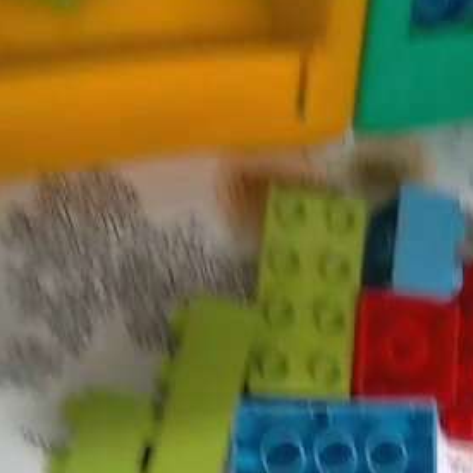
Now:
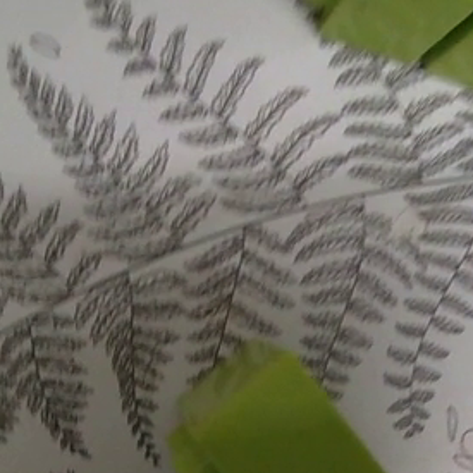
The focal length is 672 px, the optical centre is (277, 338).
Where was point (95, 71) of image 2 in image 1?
out of view
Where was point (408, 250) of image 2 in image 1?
out of view
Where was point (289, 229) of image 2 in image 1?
out of view
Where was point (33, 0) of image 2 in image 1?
out of view
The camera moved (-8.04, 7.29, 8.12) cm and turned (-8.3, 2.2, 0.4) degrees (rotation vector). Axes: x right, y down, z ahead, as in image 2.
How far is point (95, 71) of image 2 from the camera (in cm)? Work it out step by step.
In image 1: out of view, so can't triangulate
Estimated depth: about 11.9 cm
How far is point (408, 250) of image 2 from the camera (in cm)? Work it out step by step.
In image 1: out of view, so can't triangulate
Estimated depth: about 13.4 cm
